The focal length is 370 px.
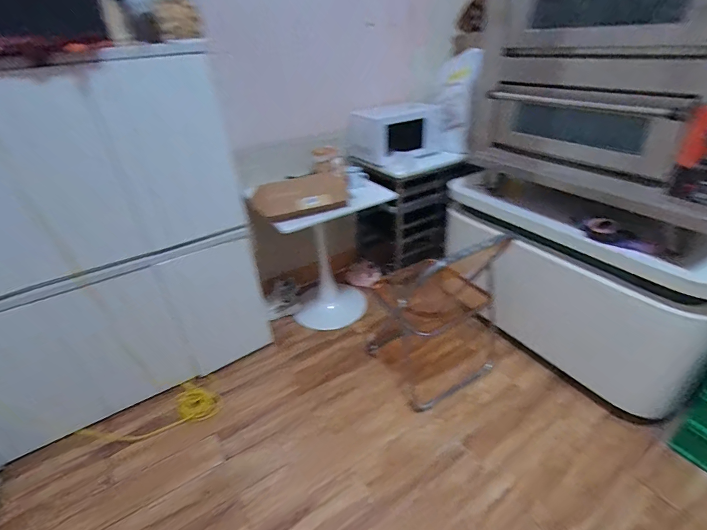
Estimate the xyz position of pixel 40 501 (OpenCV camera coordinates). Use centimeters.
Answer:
(-109.0, 82.5, 127.7)

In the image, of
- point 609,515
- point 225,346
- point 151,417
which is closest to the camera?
point 609,515

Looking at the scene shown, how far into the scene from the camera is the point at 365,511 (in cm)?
124.1

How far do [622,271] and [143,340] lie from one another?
190.5 centimetres

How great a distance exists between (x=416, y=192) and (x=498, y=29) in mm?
750

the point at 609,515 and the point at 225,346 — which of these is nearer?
the point at 609,515

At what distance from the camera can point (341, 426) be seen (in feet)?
4.94

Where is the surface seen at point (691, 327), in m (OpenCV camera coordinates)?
(1.175, 0.217, 1.275)

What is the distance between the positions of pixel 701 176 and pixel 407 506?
1.33 metres

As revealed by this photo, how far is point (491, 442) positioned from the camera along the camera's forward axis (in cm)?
139.8

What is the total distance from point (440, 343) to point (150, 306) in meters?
1.32

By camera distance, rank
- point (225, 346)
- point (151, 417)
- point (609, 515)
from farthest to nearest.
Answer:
point (225, 346) > point (151, 417) > point (609, 515)

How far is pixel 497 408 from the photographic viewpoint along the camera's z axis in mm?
1528

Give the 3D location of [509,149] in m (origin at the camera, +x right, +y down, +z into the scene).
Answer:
(0.672, -0.496, 1.572)

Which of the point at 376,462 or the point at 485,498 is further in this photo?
the point at 376,462

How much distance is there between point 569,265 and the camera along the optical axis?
1427 mm

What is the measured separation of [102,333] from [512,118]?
1834mm

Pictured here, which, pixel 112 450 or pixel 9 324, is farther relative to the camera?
pixel 112 450

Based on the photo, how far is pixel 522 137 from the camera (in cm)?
149.8

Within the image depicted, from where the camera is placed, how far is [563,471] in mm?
1304

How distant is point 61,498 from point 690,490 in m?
2.15

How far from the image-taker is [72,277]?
126.5 cm

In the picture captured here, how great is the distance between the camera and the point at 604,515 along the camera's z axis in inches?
46.69
